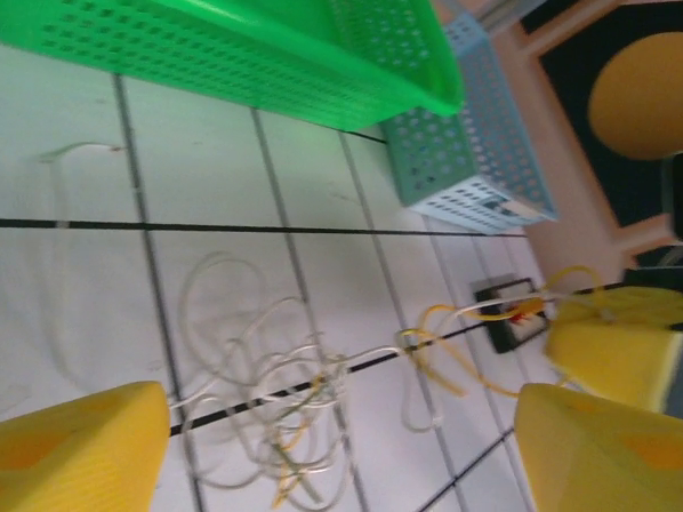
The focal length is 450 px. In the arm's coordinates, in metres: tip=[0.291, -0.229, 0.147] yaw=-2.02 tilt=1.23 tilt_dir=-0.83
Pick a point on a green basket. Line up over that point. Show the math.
Green basket: pixel (327, 44)
Spot straight below the gripper: (83, 469)
Error right in the picture ≈ 0.022 m
Error up in the picture ≈ 0.191 m
Picture right, in the arm's axes = (cos(yaw), sin(yaw)) = (cos(-2.02), sin(-2.02)) = (-0.434, -0.901)
Picture up, in the arm's axes = (-sin(yaw), cos(yaw)) = (0.901, -0.434)
Move = error right * picture right + error up * picture up = 0.022 * (-0.434, -0.901) + 0.191 * (0.901, -0.434) = (0.163, -0.103) m
New position = tip + move = (0.291, -0.229) + (0.163, -0.103) = (0.454, -0.332) m
Length of the move = sqrt(0.163^2 + (-0.103)^2) = 0.193 m
Lined up before the move (within 0.02 m)? 0.193 >= 0.02, so no
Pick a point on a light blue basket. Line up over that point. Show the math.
Light blue basket: pixel (466, 169)
Spot straight below the gripper: (83, 469)
Error right in the picture ≈ 0.212 m
Error up in the picture ≈ 0.247 m
Picture right, in the arm's axes = (cos(yaw), sin(yaw)) = (cos(-2.02), sin(-2.02)) = (-0.434, -0.901)
Picture up, in the arm's axes = (-sin(yaw), cos(yaw)) = (0.901, -0.434)
Move = error right * picture right + error up * picture up = 0.212 * (-0.434, -0.901) + 0.247 * (0.901, -0.434) = (0.131, -0.298) m
New position = tip + move = (0.291, -0.229) + (0.131, -0.298) = (0.422, -0.527) m
Length of the move = sqrt(0.131^2 + (-0.298)^2) = 0.326 m
Lined up before the move (within 0.02 m)? 0.326 >= 0.02, so no
